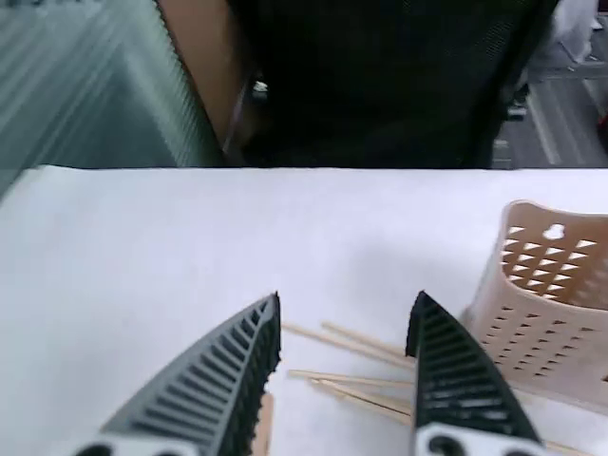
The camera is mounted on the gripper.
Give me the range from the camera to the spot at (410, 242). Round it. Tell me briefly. Approximately 48 centimeters.
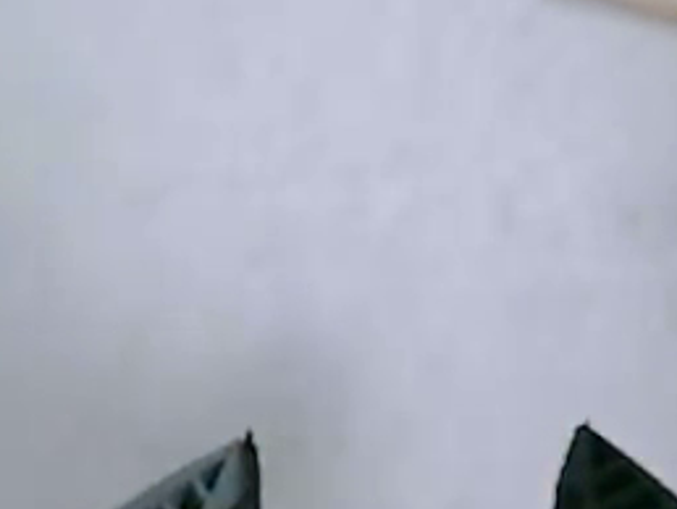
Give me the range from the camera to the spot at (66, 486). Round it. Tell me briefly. Approximately 20 centimeters.
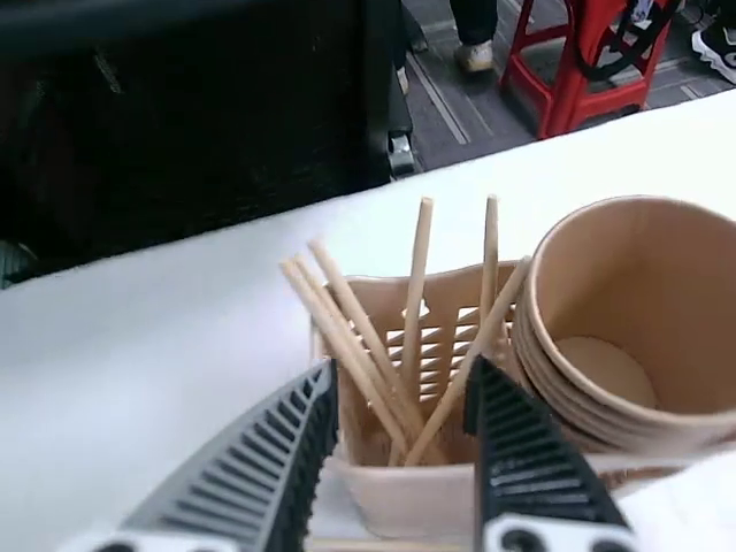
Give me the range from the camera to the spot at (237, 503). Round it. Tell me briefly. Approximately 8 centimeters.
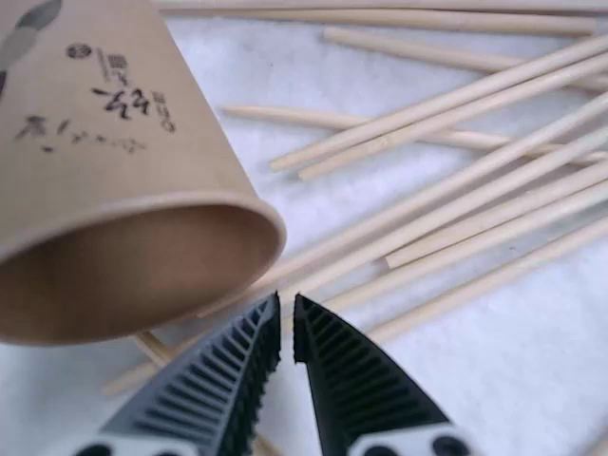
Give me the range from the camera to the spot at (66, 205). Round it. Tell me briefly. Approximately 7 centimeters.
